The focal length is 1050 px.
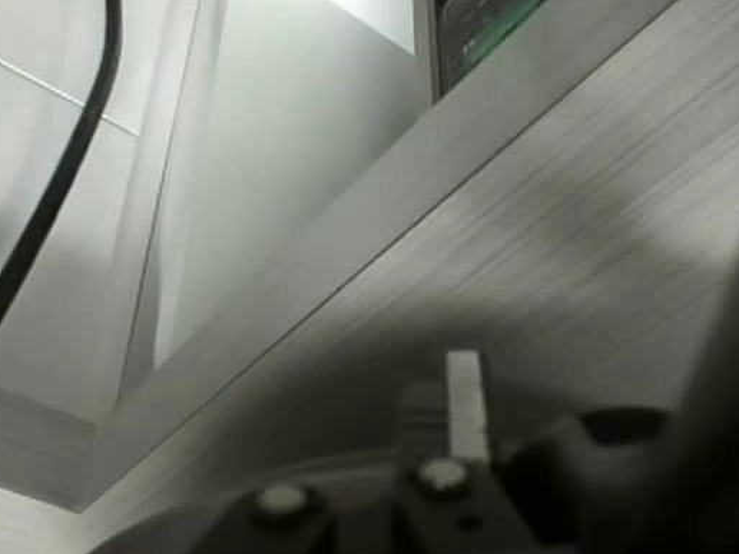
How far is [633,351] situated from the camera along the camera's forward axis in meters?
0.305

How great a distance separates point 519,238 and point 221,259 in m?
0.275

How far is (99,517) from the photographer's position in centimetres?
38.1

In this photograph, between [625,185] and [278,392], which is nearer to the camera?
[625,185]

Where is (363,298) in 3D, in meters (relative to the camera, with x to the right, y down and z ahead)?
(-0.002, 0.006, 0.289)

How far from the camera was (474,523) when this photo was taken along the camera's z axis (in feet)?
0.376

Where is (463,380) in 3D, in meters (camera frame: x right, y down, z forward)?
(0.014, 0.015, 0.153)

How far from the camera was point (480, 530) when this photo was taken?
0.371ft

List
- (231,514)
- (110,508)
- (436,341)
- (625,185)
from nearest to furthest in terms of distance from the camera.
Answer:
(231,514) < (625,185) < (436,341) < (110,508)

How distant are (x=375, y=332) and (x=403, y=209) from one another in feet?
0.147

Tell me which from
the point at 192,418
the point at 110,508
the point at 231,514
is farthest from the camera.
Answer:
the point at 110,508

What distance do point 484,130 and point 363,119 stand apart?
43.3cm

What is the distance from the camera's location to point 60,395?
0.441 metres

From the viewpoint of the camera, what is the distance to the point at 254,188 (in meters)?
0.576

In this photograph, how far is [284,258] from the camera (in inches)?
12.31

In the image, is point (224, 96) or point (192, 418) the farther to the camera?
point (224, 96)

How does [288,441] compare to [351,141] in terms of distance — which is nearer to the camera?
[288,441]

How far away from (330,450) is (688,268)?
130mm

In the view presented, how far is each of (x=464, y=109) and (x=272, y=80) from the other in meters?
0.398

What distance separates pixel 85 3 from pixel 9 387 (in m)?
0.265

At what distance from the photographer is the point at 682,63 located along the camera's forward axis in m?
0.229

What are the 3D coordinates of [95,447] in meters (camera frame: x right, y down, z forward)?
(-0.100, 0.063, 0.389)

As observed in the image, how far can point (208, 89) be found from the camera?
596 mm
